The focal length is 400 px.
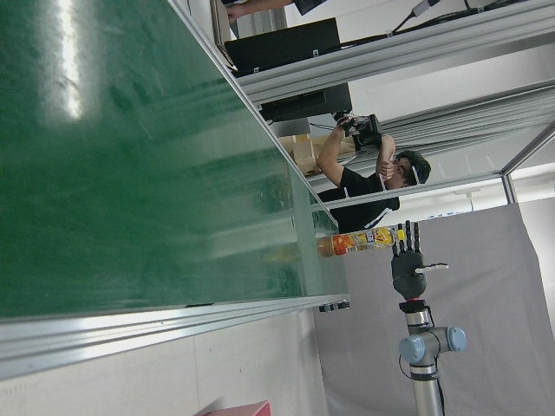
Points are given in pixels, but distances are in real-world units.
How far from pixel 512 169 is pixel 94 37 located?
1.74 meters

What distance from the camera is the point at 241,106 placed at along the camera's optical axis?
49.1cm

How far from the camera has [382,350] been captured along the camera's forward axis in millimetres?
1659

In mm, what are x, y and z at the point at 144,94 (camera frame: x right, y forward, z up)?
(-85, 254, 72)

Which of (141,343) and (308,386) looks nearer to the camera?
(141,343)

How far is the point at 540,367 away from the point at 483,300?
1.008 ft

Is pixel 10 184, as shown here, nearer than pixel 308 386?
Yes

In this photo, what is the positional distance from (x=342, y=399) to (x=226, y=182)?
154.1cm

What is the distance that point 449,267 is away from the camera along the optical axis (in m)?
1.69

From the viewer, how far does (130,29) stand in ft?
0.83

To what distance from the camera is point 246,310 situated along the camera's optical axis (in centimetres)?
38.1

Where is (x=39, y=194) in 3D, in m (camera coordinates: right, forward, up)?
(-0.095, 0.158, 0.005)

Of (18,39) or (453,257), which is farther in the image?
(453,257)

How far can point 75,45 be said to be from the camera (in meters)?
0.20

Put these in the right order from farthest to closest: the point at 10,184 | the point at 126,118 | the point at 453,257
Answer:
the point at 453,257 → the point at 126,118 → the point at 10,184

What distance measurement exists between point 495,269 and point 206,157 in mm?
1638

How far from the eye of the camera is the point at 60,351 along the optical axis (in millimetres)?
158

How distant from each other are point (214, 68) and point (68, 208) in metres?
0.28

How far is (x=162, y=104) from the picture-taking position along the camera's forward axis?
277 mm

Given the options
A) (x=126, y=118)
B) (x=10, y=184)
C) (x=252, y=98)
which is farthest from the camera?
(x=252, y=98)

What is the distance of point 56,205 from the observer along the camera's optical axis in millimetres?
165

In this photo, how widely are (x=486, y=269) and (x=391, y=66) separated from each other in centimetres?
126.0

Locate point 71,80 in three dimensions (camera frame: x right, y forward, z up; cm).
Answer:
(-9.8, 18.9, 6.0)
